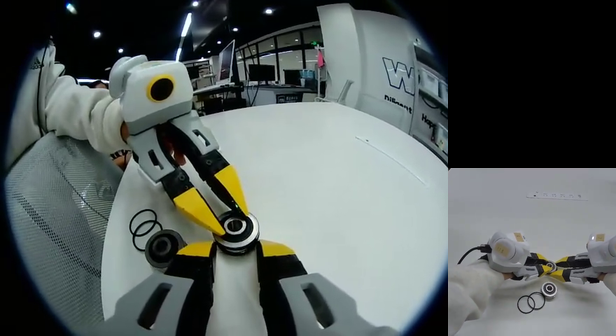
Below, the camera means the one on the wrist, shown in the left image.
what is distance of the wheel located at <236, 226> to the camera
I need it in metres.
0.121 metres
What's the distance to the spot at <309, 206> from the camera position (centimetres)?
14.9 centimetres
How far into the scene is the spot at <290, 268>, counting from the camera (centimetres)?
6.2 centimetres
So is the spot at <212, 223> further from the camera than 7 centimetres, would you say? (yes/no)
yes
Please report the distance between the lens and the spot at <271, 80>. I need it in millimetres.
2368 millimetres
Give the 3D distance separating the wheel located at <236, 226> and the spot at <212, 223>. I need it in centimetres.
2.2 centimetres
